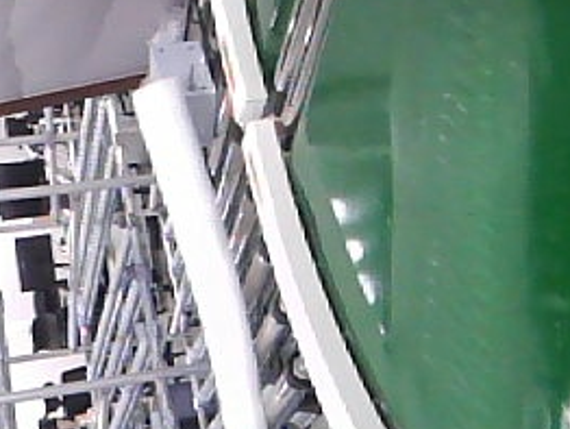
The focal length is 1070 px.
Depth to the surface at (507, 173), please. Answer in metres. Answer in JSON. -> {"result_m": 0.77}
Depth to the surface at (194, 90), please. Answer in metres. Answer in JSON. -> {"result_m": 1.86}
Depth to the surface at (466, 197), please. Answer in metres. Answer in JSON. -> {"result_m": 0.84}
